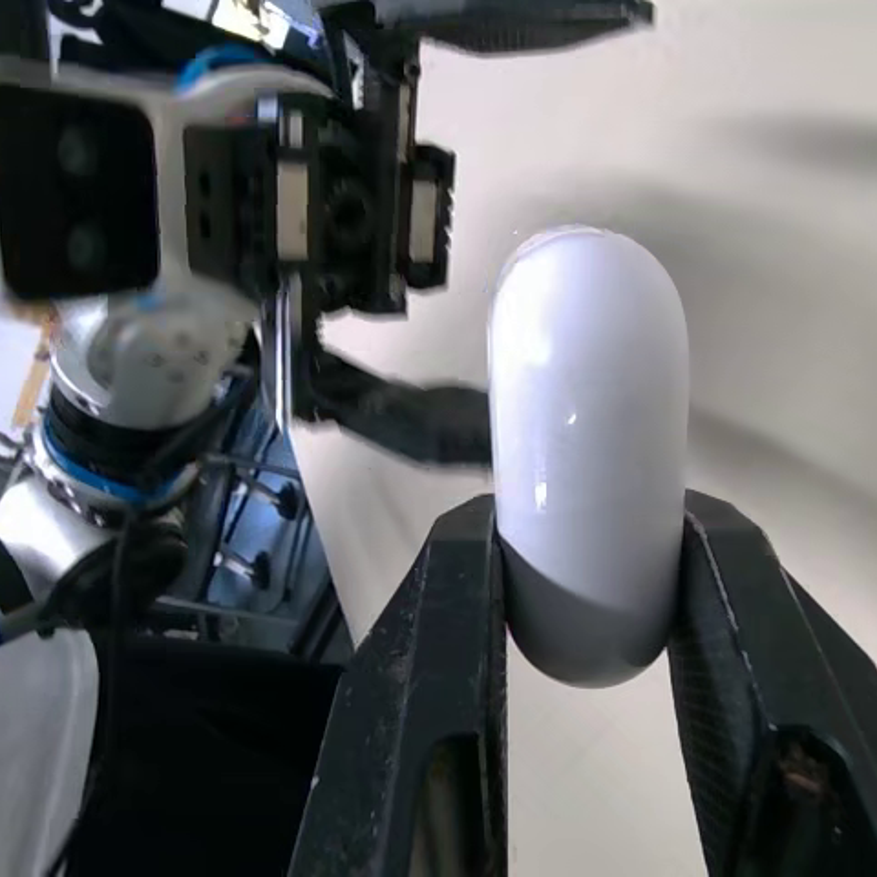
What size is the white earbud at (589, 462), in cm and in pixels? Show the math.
True size ≈ 5.0 cm
Opposite edges: (589, 229), (589, 686)
Size in pixels = 686 - 229 = 457 px
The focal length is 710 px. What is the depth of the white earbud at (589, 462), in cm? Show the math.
Depth = focal length × true size / size in pixels = 710 × 5.0 / 457 = 7.8 cm
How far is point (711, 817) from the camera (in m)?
0.069
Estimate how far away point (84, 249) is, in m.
0.144
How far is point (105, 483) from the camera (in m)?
0.304
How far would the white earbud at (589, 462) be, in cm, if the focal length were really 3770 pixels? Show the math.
Depth = focal length × true size / size in pixels = 3770 × 5.0 / 457 = 41.2 cm
